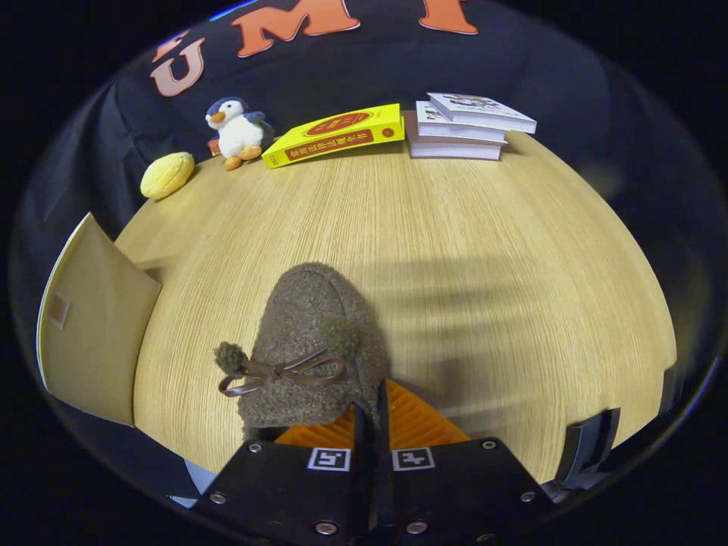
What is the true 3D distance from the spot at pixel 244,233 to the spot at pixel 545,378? 39.3 cm
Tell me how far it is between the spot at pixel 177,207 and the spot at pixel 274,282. 43.7 cm
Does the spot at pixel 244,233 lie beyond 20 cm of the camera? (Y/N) Y
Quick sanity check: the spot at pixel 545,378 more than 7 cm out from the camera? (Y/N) Y
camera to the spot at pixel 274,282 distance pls 25.1 cm
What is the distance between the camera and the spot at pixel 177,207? 44.4 cm
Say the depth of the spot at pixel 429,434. 8.3 cm
